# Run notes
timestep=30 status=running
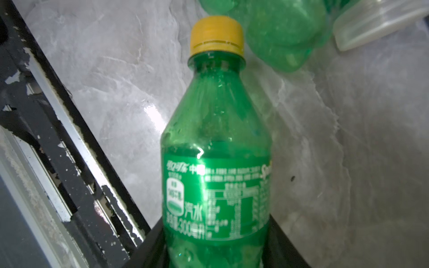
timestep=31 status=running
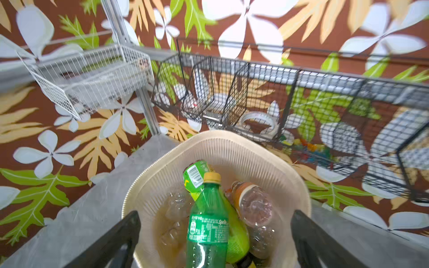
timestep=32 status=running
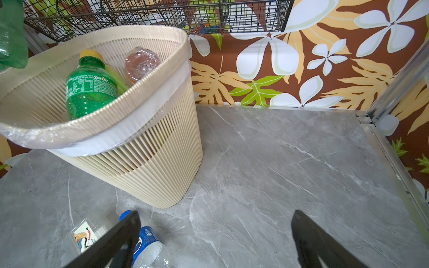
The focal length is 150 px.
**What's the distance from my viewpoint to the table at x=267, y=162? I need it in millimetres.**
419

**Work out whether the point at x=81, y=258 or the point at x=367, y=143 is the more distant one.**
point at x=367, y=143

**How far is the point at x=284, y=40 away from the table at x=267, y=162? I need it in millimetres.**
320

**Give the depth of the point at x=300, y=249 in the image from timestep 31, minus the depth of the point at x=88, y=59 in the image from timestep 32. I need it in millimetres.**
-146

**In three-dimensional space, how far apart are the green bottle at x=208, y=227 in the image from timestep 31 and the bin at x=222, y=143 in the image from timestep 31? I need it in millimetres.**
182

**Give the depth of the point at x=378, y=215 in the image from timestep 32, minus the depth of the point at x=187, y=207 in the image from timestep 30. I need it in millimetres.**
257

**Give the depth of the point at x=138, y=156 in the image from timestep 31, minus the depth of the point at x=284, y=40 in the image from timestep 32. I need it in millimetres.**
291

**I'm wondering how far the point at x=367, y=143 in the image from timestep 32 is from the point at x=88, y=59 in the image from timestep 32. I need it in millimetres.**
665

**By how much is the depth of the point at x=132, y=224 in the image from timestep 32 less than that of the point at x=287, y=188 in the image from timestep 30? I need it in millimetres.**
27

